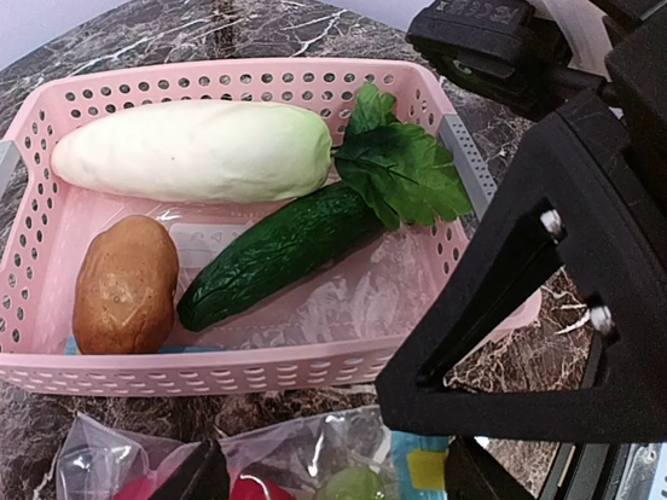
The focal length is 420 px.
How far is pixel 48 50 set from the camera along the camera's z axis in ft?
1.36

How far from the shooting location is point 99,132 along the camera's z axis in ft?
0.75

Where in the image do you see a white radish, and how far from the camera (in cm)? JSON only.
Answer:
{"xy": [193, 150], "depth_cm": 22.5}

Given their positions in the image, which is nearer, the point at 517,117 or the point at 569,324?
the point at 569,324

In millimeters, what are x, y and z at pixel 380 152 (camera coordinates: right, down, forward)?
(29, -60, 251)

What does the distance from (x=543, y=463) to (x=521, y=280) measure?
0.19 metres

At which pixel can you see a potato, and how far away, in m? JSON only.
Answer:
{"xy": [125, 283], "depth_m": 0.183}

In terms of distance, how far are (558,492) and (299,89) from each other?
0.32 meters

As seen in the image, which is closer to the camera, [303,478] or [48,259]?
[303,478]

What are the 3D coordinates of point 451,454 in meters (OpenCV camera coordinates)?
(0.026, 0.045, 0.081)

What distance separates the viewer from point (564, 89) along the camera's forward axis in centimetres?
9.2

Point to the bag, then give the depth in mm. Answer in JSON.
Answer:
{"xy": [302, 455], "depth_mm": 200}

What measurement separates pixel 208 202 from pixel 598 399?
0.23 meters

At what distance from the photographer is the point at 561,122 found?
70 mm

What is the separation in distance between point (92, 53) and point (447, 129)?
434 millimetres

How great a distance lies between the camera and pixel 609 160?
61 millimetres

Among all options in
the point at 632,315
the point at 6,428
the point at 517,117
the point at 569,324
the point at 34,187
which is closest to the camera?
the point at 632,315

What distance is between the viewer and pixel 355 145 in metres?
0.25

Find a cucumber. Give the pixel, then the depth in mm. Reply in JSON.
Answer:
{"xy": [278, 255], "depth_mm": 231}

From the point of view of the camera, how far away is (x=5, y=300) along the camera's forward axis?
0.19 m

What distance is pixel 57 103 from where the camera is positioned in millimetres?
244
